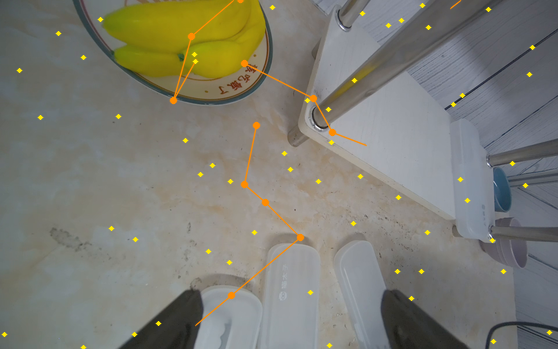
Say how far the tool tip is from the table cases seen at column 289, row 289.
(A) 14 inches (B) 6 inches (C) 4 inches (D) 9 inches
(B)
